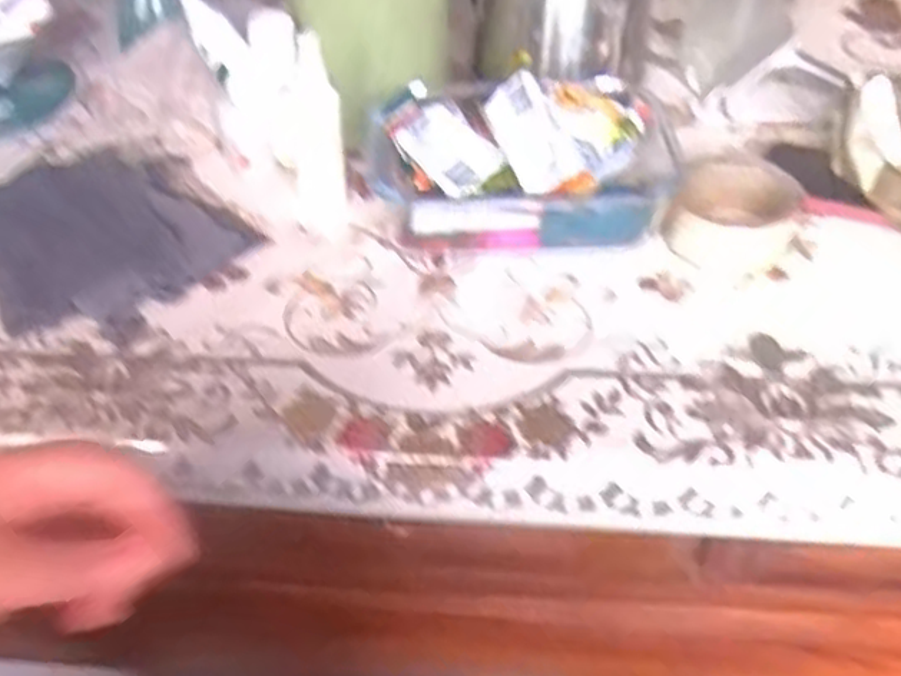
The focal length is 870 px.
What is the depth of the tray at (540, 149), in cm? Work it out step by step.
Edge pixels: (369, 159), (677, 159)
Real span ~ 22.6 cm
Apparent span = 677 - 369 = 308 px
Distance from the camera = focal length * real span / apparent span = 870 * 22.6 / 308 = 63.8 cm
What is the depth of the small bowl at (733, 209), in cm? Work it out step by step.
Edge pixels: (667, 216), (802, 216)
Real span ~ 9.6 cm
Apparent span = 802 - 667 = 135 px
Distance from the camera = focal length * real span / apparent span = 870 * 9.6 / 135 = 61.9 cm
